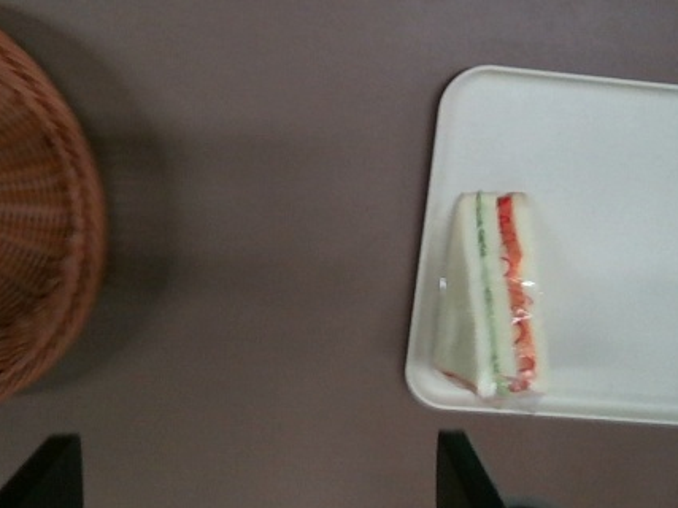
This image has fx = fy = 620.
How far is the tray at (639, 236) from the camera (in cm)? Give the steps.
Actual size ≈ 26.9 cm
Opposite edges: (627, 421), (650, 84)
Size in pixels = √((650 − 627)² + (421 − 84)²) = 338 px
Depth = focal length × actual size / size in pixels = 620 × 26.9 / 338 = 49.3 cm
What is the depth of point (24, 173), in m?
0.43
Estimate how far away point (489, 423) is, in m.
0.50
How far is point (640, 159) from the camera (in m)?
0.45
